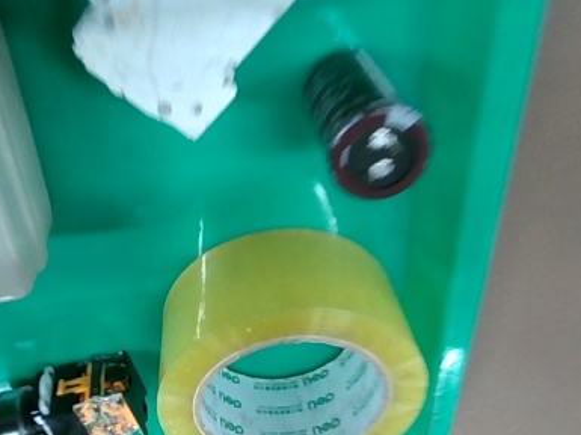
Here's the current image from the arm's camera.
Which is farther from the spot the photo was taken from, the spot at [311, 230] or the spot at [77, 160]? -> the spot at [311, 230]
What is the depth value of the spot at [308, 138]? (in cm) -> 22.3 cm
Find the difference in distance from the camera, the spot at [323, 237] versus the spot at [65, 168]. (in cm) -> 3.2 cm
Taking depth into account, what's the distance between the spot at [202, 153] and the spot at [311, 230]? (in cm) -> 5.8 cm
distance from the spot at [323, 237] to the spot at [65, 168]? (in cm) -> 10.6 cm
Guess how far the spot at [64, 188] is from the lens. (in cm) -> 21.8 cm
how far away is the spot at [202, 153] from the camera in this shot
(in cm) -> 22.0 cm
